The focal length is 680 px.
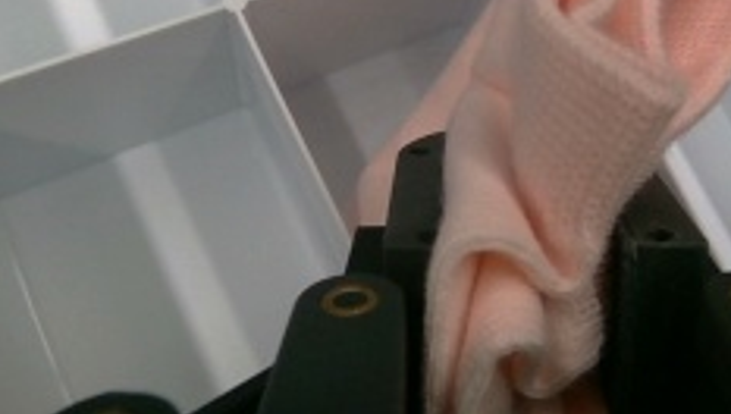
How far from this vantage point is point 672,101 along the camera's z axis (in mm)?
63

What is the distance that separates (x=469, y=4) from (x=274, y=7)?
0.058 m

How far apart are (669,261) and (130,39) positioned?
3.59 inches

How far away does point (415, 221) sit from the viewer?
0.081m

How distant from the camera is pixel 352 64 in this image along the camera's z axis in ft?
0.556

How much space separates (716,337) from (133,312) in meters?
0.125

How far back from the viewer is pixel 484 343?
7.4 centimetres

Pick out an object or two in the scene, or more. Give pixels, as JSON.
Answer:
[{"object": "pink cloth", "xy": [581, 127]}]

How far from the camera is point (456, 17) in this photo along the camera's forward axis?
168 mm

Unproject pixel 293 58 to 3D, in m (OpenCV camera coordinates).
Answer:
(-0.015, -0.033, 0.151)

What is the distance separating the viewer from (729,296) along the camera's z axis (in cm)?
6.6

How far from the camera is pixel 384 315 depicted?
0.069 meters

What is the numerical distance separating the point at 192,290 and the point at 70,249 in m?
0.027

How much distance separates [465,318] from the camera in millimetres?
77

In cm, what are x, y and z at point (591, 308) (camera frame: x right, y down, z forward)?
(2.7, 1.2, 7.9)

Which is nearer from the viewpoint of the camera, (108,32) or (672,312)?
(672,312)

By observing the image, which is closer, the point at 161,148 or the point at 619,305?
the point at 619,305
